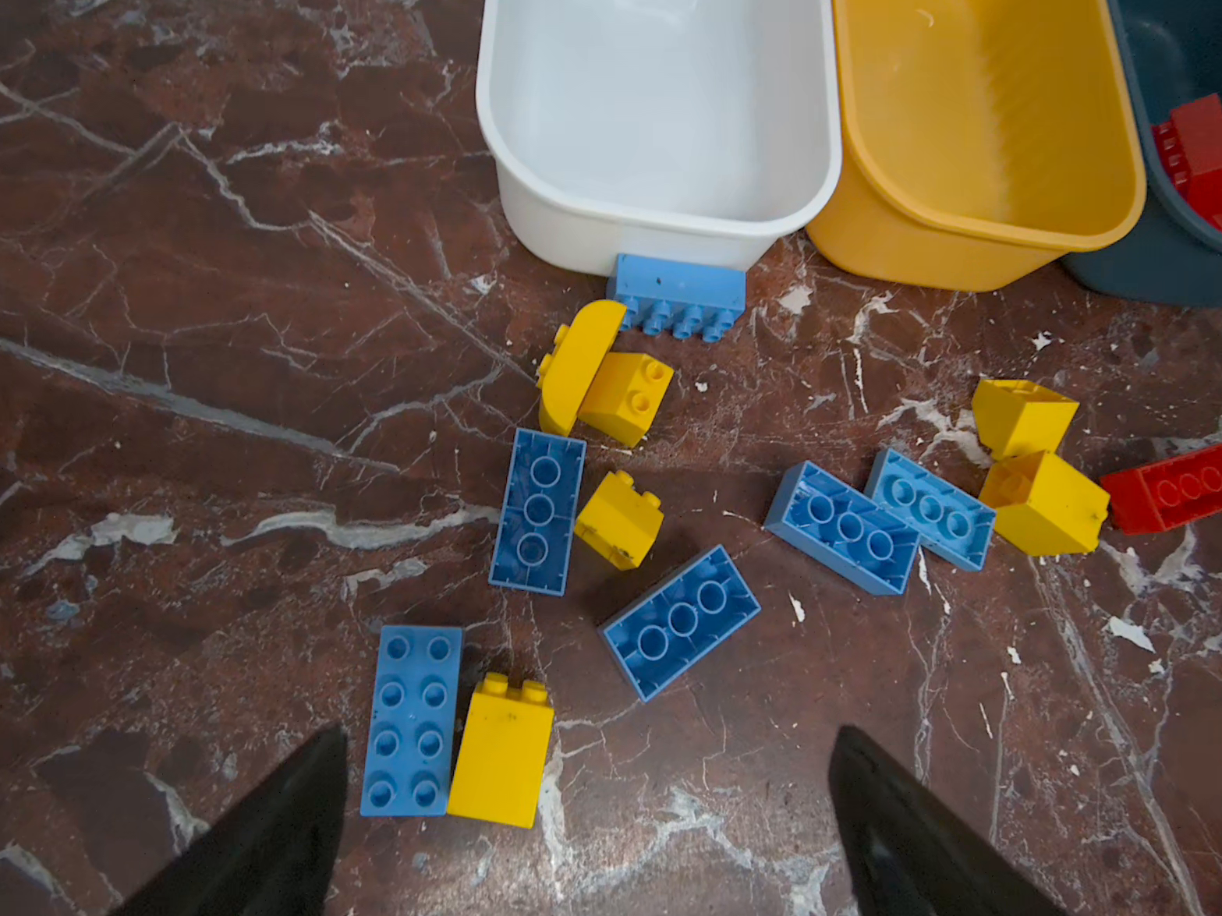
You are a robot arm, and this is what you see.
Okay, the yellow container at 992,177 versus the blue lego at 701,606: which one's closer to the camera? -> The blue lego is the nearer one.
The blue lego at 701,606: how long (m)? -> Roughly 0.066 m.
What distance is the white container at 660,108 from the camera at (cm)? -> Somewhere near 30.8 cm.
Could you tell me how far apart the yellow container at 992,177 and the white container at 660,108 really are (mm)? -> They're about 216 mm apart.
